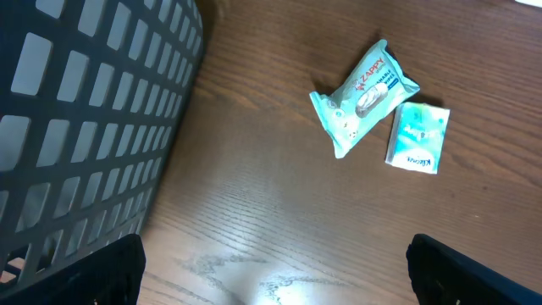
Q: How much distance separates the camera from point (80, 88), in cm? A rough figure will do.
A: about 15cm
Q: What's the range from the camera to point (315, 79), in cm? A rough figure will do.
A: about 34cm
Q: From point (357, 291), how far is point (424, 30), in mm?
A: about 333mm
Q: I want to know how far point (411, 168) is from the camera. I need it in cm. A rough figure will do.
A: about 31cm
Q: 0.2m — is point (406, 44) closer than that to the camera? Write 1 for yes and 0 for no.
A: 0
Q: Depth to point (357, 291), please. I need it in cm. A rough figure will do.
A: about 35cm
